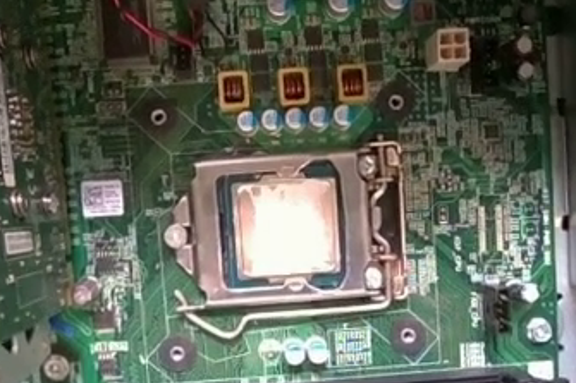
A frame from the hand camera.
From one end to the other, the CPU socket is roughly seven centimetres.
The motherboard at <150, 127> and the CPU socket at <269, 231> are five centimetres apart.
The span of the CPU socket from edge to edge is five centimetres.
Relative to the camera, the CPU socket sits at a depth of twenty-one centimetres.
